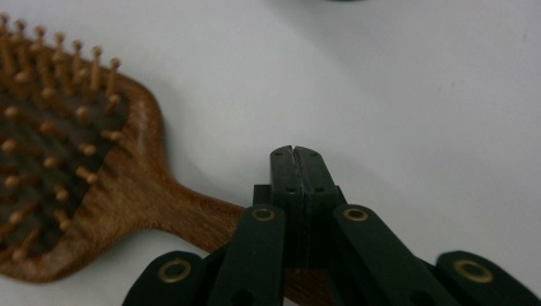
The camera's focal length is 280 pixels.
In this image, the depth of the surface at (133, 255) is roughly 103 millimetres.
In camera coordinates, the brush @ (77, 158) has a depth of 90 millimetres.
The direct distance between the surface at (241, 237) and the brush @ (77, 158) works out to 65 millimetres.
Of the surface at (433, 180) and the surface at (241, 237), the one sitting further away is the surface at (433, 180).
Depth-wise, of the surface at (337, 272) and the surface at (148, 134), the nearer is the surface at (337, 272).
